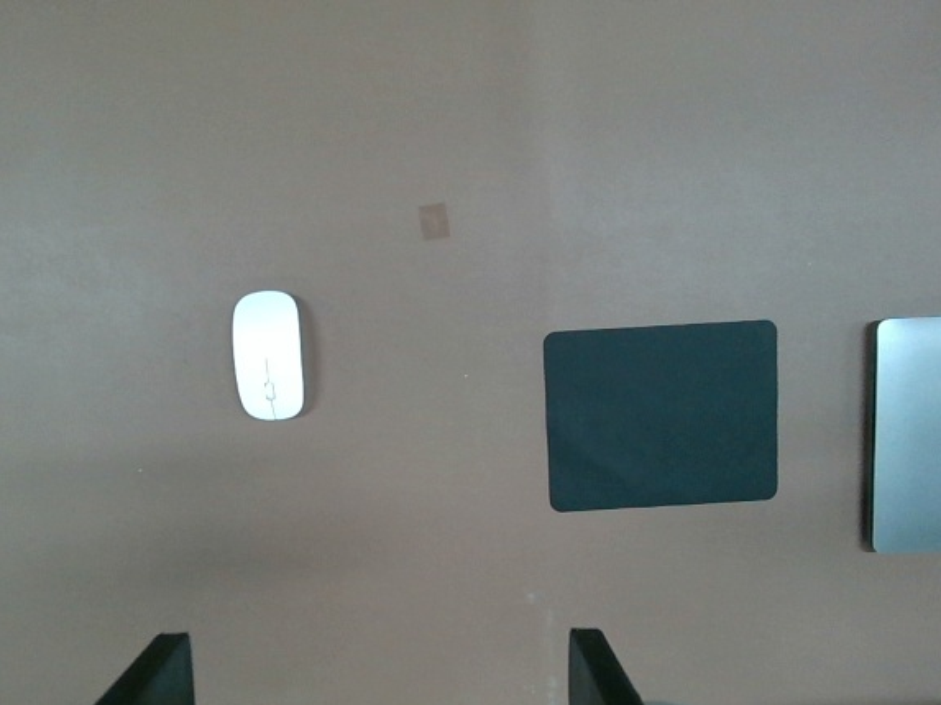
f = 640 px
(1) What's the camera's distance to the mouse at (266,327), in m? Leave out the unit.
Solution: 0.55
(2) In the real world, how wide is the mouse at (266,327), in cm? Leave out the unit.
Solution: 6
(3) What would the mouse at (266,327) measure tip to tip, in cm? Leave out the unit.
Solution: 11
